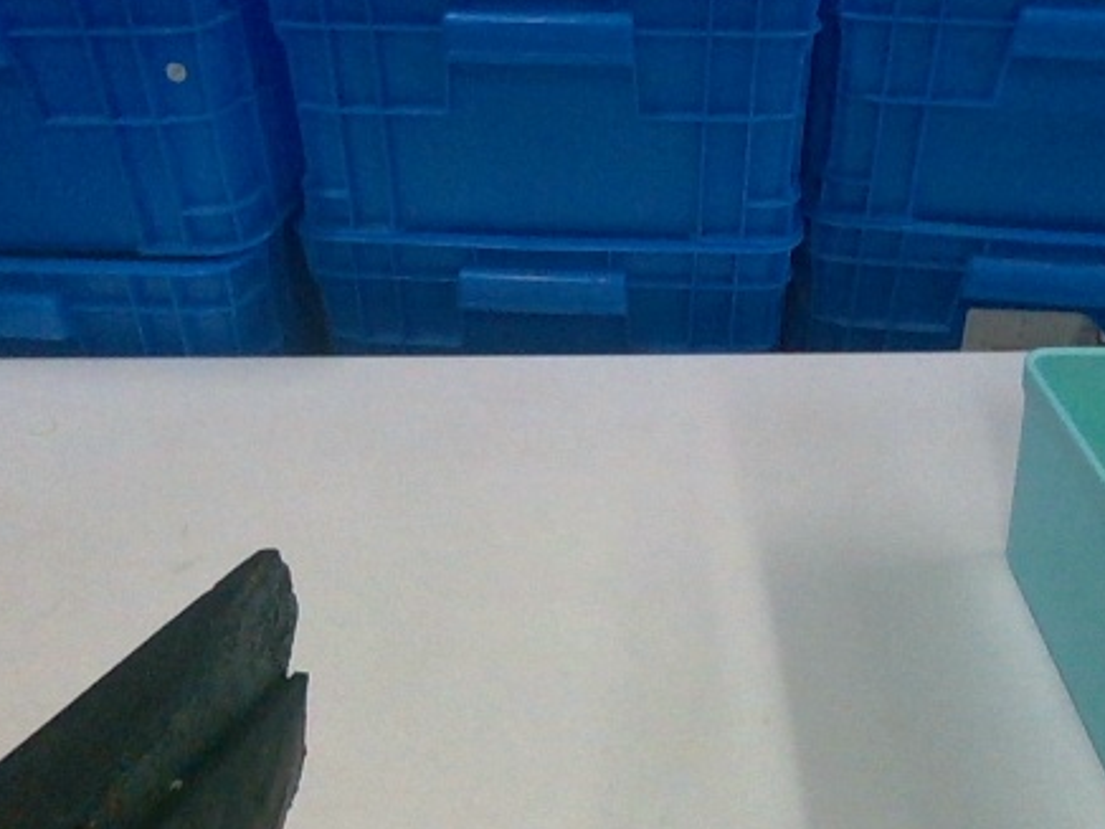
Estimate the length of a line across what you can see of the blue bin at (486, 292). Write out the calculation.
Real span ≈ 29.4 cm
Edge pixels: (322, 290), (783, 297)
Span in the image = √((783 − 322)² + (297 − 290)²) = 461 px
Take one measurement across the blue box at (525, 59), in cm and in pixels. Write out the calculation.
Real span ≈ 29.1 cm
Edge pixels: (290, 59), (807, 59)
Span in the image = 807 − 290 = 517 px
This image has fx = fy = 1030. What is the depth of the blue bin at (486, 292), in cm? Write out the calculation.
Depth = focal length × real span ÷ span in the image = 1030 × 29.4 ÷ 461 = 65.7 cm
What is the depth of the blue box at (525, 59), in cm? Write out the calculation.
Depth = focal length × real span ÷ span in the image = 1030 × 29.1 ÷ 517 = 58.0 cm
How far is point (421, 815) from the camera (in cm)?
35.1
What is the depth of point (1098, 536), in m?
0.356
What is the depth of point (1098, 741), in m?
0.369
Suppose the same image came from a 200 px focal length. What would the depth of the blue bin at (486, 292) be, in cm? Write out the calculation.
Depth = focal length × real span ÷ span in the image = 200 × 29.4 ÷ 461 = 12.8 cm
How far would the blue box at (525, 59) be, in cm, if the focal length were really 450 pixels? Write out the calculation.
Depth = focal length × real span ÷ span in the image = 450 × 29.1 ÷ 517 = 25.3 cm
